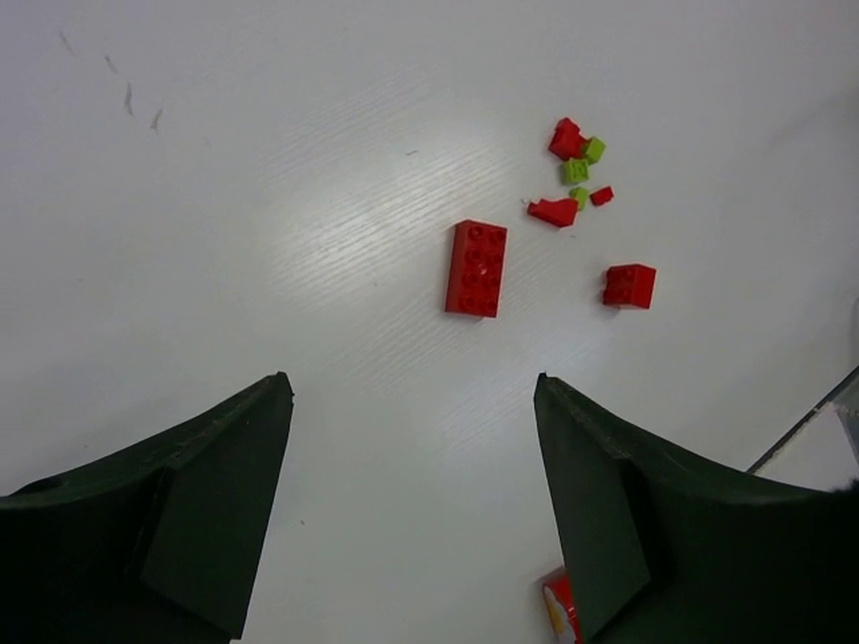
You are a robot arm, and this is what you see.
Projected onto the approach axis, the distance from the fingertips to the long red brick located at (477, 269) comes to 17.6 centimeters.
The side of the gripper that the small red square brick located at (630, 285) is on is the right.
The left/right gap between the gripper fingers and the long red brick located at (477, 269) measures 3.7 centimeters to the right.
Ignoring sideways offset, the small red square brick located at (630, 285) is ahead of the fingertips along the gripper's axis by 19.2 centimeters.
